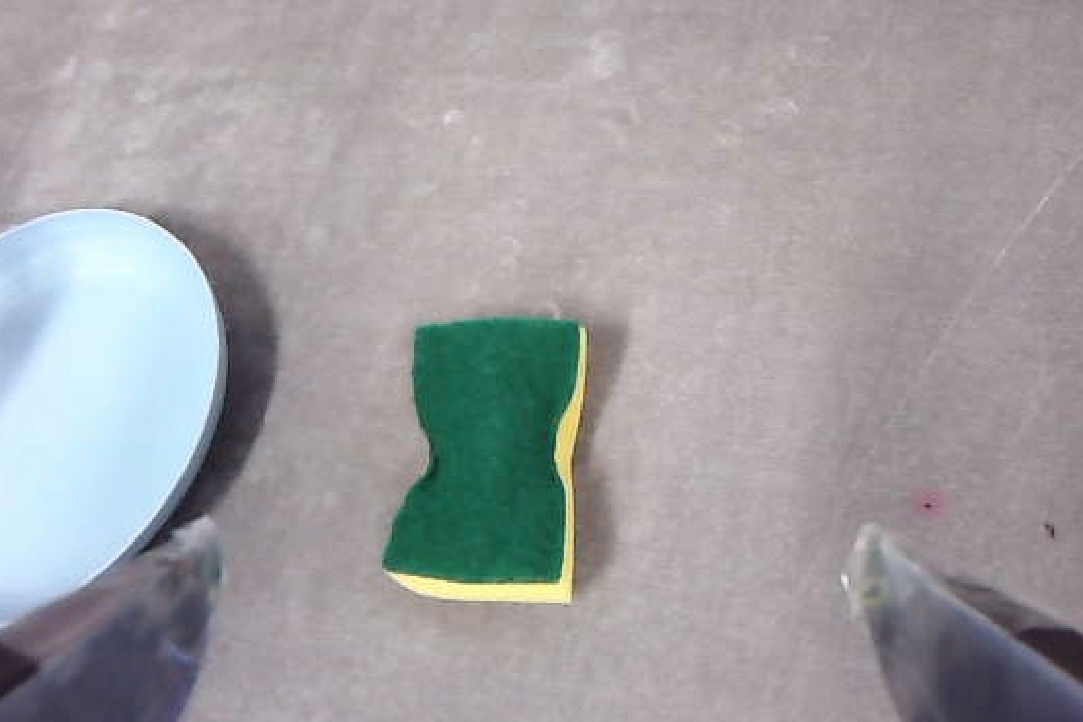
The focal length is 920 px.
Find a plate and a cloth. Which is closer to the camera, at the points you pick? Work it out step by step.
Plate: at (39, 415), depth ≈ 43.7 cm
Cloth: at (485, 458), depth ≈ 33.4 cm
Comparison: 33.4 < 43.7
Answer: cloth
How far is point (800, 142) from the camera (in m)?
0.387
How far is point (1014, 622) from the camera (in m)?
0.103
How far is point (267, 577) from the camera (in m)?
0.377
